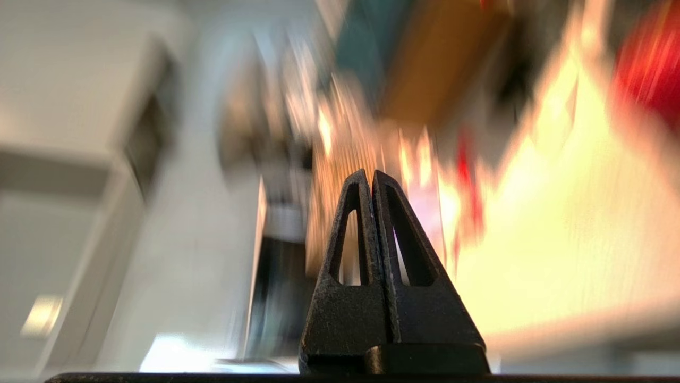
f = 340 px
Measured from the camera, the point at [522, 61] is 0.489 meters away.
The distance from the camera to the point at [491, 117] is 0.538 meters.
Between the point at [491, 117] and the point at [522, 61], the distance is 0.089 meters.
